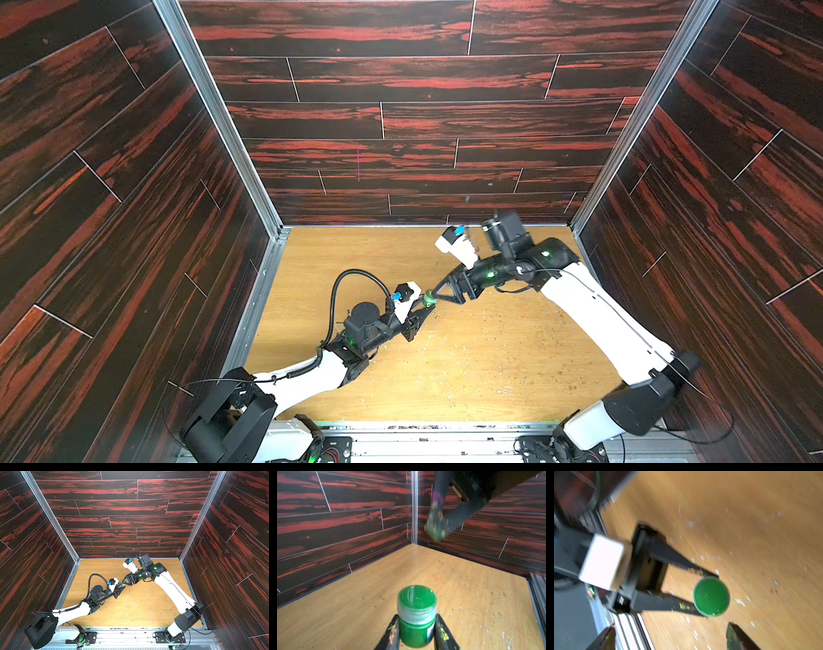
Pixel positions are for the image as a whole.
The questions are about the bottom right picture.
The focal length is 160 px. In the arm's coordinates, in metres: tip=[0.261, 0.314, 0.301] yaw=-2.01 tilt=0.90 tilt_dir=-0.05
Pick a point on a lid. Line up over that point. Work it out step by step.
Lid: at (711, 596)
Spot straight below the gripper: (726, 614)
Error right in the picture ≈ 0.017 m (measured in the arm's xy plane; from this camera angle, the point appears left of the landing spot)
Error up in the picture ≈ 0.023 m
Picture right, in the arm's axes = (cos(yaw), sin(yaw)) = (cos(-2.01), sin(-2.01)) = (-0.425, -0.905)
Picture up, in the arm's axes = (-sin(yaw), cos(yaw)) = (0.905, -0.425)
Move = error right · picture right + error up · picture up = 0.017 · (-0.425, -0.905) + 0.023 · (0.905, -0.425) = (0.014, -0.025) m
New position = tip + move = (0.261, 0.314) + (0.014, -0.025) = (0.275, 0.289) m
Length of the move = √(0.014² + (-0.025)²) = 0.029 m
Lined up to begin with (within 0.02 m)? 0.029 ≥ 0.02, so no
